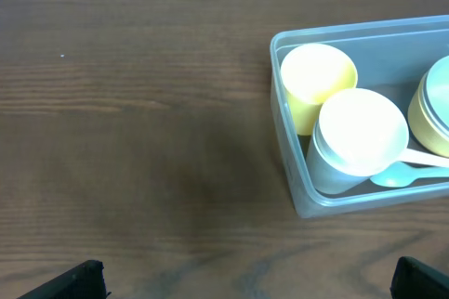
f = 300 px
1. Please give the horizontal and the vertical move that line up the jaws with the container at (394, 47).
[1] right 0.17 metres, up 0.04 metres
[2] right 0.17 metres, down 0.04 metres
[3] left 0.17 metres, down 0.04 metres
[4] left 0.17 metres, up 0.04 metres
[1] right 0.17 metres, up 0.04 metres
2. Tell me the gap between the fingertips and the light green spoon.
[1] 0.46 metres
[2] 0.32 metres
[2] 0.32 metres
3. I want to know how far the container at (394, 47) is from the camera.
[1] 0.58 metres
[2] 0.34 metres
[2] 0.34 metres
